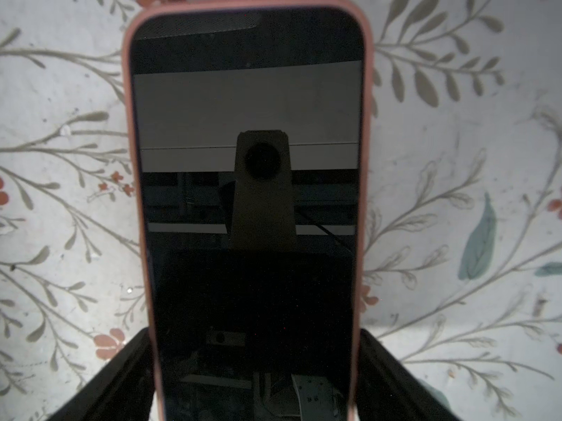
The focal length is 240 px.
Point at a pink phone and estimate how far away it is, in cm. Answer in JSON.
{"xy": [247, 78], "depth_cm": 7.6}
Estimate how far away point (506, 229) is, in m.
0.095
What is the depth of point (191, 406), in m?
0.096
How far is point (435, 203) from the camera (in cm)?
9.2
